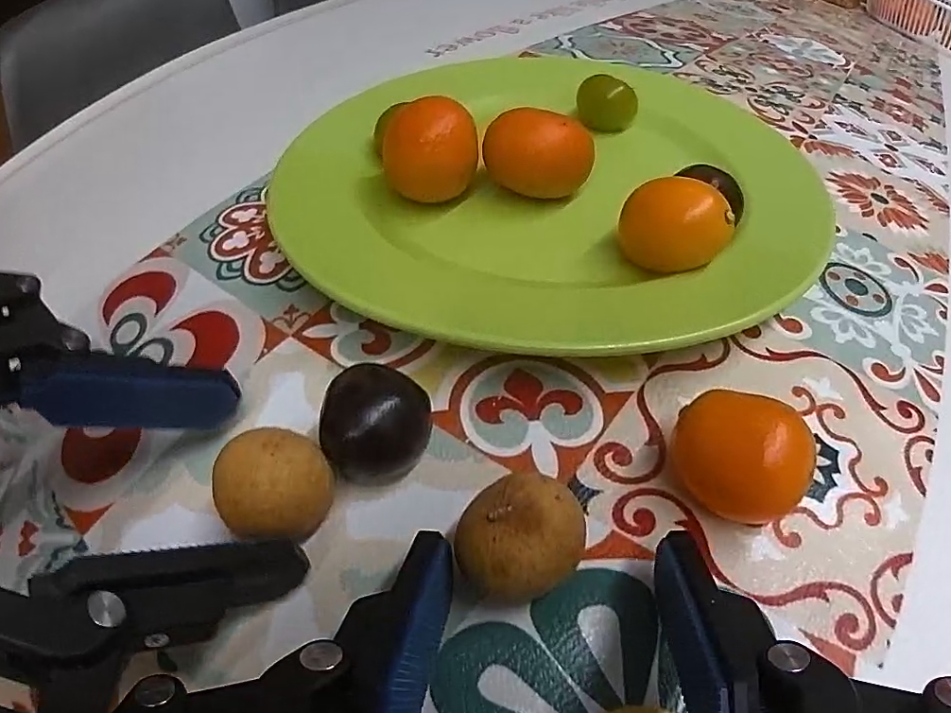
If I stand where the camera is, which way do I move my hand to go from the oval orange @ (543, 155) to the orange fruit @ (742, 449), right or left? Answer: Right
Looking from the bottom of the picture upward, is the oval orange @ (543, 155) seen later than the orange fruit @ (742, 449)? Answer: Yes
